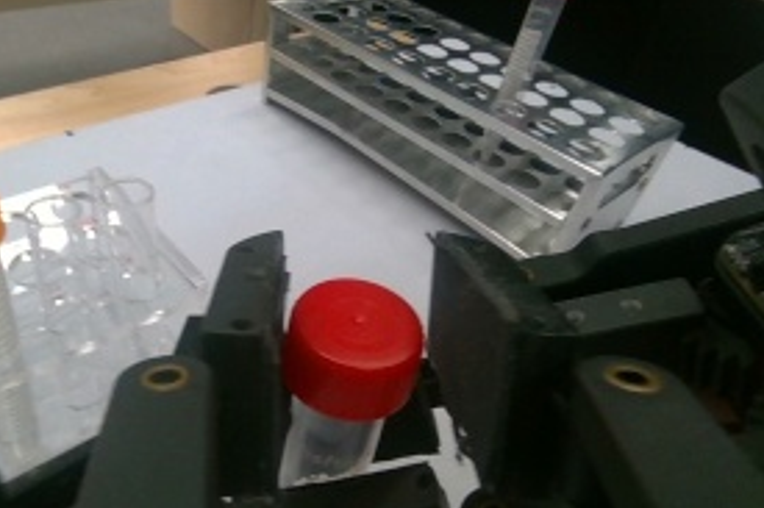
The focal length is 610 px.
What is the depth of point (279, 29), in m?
0.414
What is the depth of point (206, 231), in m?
0.330
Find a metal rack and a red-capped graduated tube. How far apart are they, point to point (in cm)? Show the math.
Metal rack: at (537, 162), depth: about 31.9 cm
Red-capped graduated tube: at (356, 331), depth: about 9.5 cm
Gap across the image: about 13.7 cm
Depth gap = 31.9 - 9.5 = 22.4 cm
Total distance = sqrt(gap across the image^2 + depth gap^2) = sqrt(13.7^2 + 22.4^2) = 26.3 cm
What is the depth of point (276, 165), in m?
0.386
